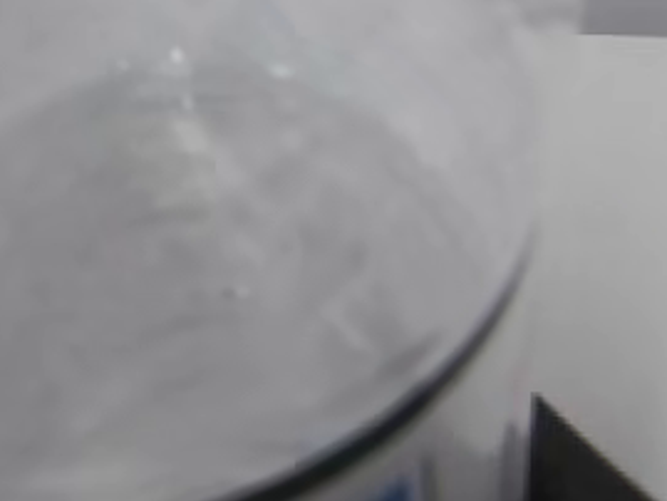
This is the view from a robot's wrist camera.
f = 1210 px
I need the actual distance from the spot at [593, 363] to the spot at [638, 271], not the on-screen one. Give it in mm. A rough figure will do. 26 millimetres
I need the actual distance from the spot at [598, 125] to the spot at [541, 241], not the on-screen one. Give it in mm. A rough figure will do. 41 millimetres
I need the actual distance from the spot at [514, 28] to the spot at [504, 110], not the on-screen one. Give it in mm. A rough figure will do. 34 millimetres
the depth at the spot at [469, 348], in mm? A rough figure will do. 241 millimetres
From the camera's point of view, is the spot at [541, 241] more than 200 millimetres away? Yes
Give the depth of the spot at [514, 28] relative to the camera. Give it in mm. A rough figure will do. 319 millimetres
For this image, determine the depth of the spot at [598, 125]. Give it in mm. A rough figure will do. 286 millimetres
